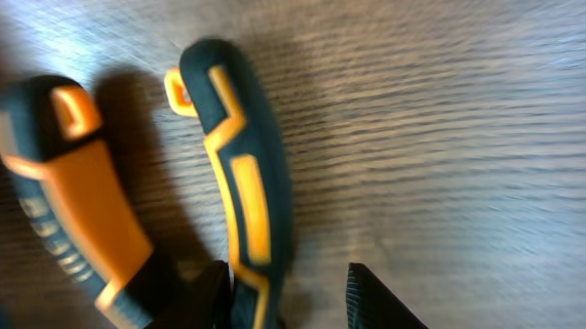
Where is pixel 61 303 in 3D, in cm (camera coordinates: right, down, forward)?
(-8.2, 4.9, 11.7)

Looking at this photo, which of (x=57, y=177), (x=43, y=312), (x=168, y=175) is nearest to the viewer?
(x=57, y=177)

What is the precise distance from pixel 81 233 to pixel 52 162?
18 millimetres

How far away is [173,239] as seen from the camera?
0.340 feet

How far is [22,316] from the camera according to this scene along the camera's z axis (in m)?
0.121

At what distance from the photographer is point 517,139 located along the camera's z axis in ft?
0.278

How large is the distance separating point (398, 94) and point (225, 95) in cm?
4.3

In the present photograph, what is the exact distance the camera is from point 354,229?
3.82 inches

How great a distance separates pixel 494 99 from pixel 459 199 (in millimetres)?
28

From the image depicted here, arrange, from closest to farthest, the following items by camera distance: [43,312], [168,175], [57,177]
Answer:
1. [57,177]
2. [168,175]
3. [43,312]

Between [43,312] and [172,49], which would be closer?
[172,49]

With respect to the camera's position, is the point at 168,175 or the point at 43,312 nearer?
the point at 168,175

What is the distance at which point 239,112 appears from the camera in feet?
0.241

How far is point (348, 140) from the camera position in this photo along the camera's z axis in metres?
0.088

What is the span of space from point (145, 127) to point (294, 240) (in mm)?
54

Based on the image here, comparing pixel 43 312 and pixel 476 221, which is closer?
pixel 476 221

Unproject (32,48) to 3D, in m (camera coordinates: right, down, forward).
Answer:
(-0.070, -0.031, 0.087)

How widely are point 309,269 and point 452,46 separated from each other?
73mm

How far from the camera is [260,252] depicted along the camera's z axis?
80 millimetres

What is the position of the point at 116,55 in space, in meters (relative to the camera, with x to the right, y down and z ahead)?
(-0.046, -0.029, 0.086)

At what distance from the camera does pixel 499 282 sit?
9.9cm

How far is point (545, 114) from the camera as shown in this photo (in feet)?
0.269

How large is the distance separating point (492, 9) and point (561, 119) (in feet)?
0.108
